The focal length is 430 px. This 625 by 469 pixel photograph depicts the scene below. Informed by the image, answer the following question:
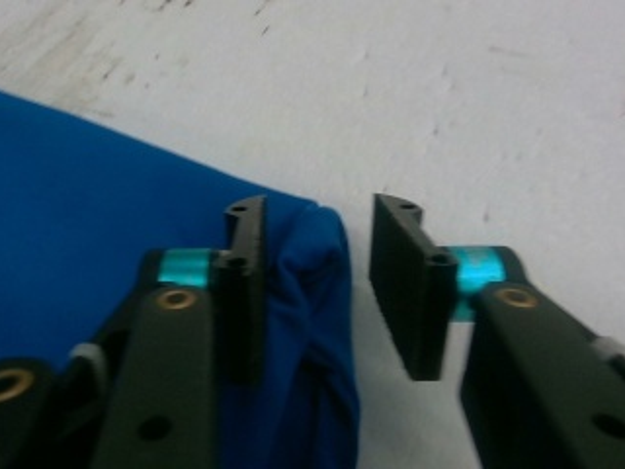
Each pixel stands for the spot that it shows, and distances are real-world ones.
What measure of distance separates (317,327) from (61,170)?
9.5 cm

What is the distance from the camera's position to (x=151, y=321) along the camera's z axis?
0.062 meters

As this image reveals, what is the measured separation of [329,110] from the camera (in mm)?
146

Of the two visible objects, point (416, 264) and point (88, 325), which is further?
point (88, 325)

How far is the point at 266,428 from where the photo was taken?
85mm

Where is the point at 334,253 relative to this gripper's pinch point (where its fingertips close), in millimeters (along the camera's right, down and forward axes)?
(6, -2, -13)

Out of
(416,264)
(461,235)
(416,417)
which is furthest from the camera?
(461,235)

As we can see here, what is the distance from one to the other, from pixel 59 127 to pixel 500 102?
14.7 cm

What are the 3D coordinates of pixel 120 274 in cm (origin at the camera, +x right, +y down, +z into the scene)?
(-5.1, 1.1, 10.8)

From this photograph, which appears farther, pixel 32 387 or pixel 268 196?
pixel 268 196

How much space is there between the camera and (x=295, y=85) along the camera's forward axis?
153mm

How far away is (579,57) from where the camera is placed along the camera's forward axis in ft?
0.496

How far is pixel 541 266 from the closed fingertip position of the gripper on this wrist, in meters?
0.061

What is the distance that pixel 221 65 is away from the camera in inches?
6.31

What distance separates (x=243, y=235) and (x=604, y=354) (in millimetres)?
62

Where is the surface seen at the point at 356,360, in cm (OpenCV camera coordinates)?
(1.0, 2.8, 9.6)

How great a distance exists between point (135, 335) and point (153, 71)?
5.26 inches

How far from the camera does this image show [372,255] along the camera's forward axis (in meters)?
0.102

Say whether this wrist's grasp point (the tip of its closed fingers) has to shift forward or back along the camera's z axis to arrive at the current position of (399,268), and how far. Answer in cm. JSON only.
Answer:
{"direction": "back", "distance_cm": 2.6}

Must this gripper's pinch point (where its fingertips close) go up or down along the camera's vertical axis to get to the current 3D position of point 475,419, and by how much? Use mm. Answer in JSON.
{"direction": "down", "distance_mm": 24}

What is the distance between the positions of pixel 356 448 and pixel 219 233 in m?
0.060

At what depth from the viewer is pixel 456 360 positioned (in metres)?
0.103

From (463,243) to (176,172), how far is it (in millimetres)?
83

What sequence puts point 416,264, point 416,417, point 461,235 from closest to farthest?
point 416,264, point 416,417, point 461,235

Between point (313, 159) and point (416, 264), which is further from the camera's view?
point (313, 159)

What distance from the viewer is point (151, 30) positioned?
0.174 meters

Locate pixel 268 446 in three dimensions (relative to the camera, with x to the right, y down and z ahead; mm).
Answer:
(-9, 42, 84)
